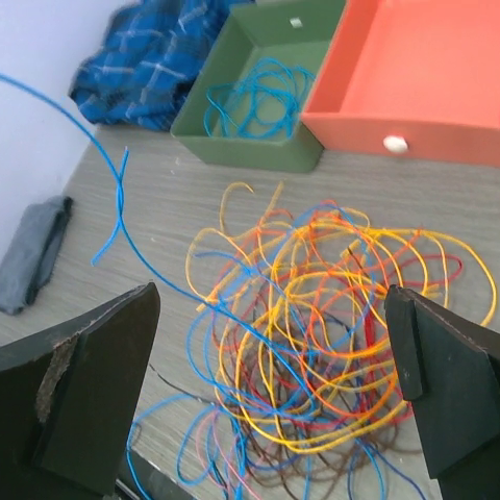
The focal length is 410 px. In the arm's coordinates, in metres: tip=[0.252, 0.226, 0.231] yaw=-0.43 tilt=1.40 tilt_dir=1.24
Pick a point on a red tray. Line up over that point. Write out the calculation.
Red tray: pixel (425, 78)
Going straight down, the gripper lands at: (409, 390)
Offset right in the picture ~ 0.064 m
Offset up in the picture ~ 0.292 m
Picture right, in the arm's axes = (cos(yaw), sin(yaw)) = (cos(-0.43), sin(-0.43)) = (0.909, -0.417)
Picture up, in the arm's axes = (-sin(yaw), cos(yaw)) = (0.417, 0.909)
Move = offset right * picture right + offset up * picture up = 0.064 * (0.909, -0.417) + 0.292 * (0.417, 0.909) = (0.180, 0.239) m
New position = tip + move = (0.252, 0.226) + (0.180, 0.239) = (0.432, 0.465) m
Length of the move = sqrt(0.180**2 + 0.239**2) = 0.299 m
Lined up to begin with (within 0.02 m)? 0.299 >= 0.02, so no
